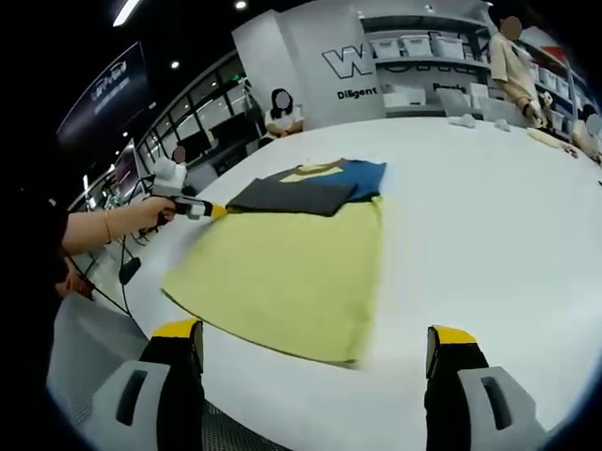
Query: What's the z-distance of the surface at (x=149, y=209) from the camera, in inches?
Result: 11.3 in
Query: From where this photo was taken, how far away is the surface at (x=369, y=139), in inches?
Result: 23.3 in
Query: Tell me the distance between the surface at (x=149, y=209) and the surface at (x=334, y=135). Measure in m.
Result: 0.726 m
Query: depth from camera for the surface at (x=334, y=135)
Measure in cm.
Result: 75.8 cm
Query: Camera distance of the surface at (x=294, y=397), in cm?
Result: 12.0 cm
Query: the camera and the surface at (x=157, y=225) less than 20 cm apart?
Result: No
